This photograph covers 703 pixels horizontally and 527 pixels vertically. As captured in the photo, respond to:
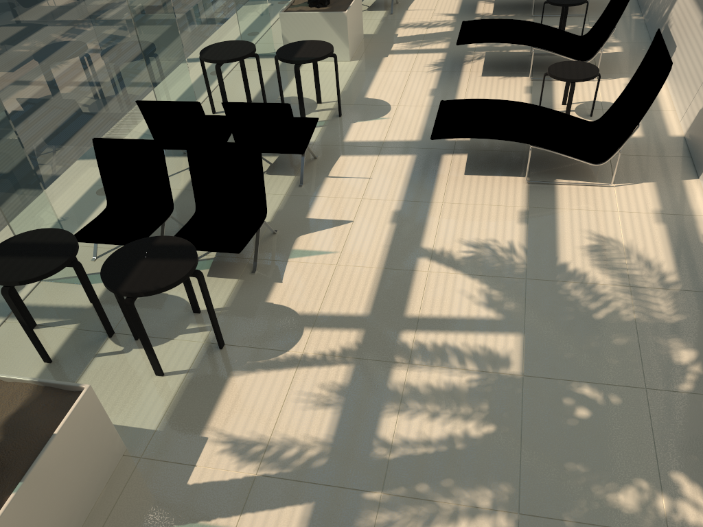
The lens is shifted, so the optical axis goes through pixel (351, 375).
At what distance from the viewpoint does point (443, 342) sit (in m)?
4.57

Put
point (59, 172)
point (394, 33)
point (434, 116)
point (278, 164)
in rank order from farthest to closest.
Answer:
point (394, 33)
point (434, 116)
point (278, 164)
point (59, 172)

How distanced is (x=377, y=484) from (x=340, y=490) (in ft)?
0.78

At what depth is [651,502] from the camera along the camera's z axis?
3520mm

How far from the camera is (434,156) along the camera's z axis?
6625mm

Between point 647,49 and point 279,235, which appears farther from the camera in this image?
point 647,49

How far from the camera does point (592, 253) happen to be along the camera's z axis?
521cm

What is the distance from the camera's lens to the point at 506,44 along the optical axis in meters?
8.81

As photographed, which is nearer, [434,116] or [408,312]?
[408,312]

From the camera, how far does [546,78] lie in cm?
781

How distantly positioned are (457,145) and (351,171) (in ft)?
4.21

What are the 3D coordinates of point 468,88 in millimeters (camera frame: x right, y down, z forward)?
(1529, -3736, 7816)

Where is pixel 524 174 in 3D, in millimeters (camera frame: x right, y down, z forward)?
(1799, -2079, 6212)

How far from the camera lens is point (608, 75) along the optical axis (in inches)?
307

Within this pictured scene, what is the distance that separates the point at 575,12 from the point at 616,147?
5.48 m

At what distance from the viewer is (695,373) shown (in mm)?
4184

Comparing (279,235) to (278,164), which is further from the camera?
(278,164)

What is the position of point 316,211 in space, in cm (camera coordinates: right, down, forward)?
(-35, -164, 600)

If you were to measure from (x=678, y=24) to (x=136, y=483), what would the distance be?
27.7ft

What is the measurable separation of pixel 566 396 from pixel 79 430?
10.3 feet

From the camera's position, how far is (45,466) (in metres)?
3.29

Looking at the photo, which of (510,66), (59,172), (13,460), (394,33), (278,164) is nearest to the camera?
(13,460)

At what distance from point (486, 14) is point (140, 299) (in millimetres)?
8079
